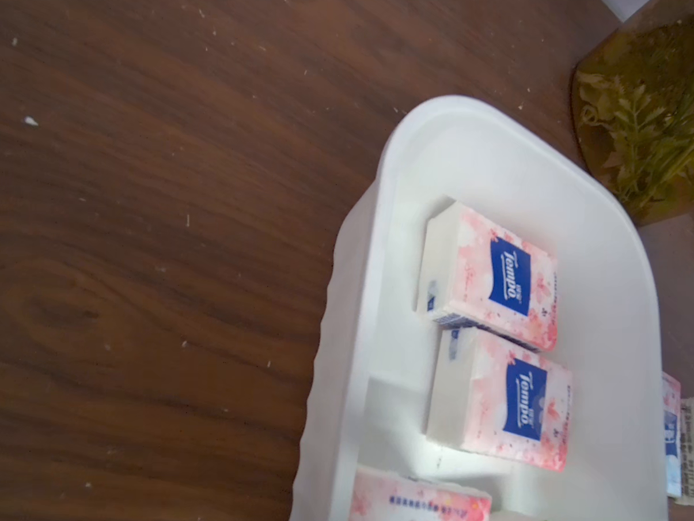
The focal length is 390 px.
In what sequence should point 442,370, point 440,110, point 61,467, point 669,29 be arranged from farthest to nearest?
1. point 669,29
2. point 442,370
3. point 440,110
4. point 61,467

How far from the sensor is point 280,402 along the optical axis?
0.515ft

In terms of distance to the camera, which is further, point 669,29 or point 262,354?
point 669,29

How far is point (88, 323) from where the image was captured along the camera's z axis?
13.7 cm

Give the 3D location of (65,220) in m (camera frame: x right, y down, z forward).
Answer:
(-0.098, -0.012, 0.143)

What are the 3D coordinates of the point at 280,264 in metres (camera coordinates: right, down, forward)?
(-0.029, 0.003, 0.174)

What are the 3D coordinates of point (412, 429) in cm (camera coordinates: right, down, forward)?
(3.2, 7.7, 17.8)

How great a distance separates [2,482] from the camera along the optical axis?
11.4 cm

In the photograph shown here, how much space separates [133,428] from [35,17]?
143mm

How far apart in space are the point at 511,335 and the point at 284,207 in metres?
0.126

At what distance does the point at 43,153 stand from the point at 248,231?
0.237ft

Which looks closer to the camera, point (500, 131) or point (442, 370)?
point (500, 131)

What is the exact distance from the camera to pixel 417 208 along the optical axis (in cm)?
20.8

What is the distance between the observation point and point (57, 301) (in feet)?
0.443

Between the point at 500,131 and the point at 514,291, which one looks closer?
the point at 500,131

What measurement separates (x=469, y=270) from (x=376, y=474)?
10.4 centimetres

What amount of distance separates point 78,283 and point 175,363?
0.041 m

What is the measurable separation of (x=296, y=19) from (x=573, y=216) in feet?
0.550

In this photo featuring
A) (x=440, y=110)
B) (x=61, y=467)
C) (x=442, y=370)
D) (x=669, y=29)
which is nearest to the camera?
(x=61, y=467)

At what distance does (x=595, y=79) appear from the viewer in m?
0.311

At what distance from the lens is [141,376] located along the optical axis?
138mm

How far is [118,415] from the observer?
132 mm

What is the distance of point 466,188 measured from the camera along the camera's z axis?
7.66 inches
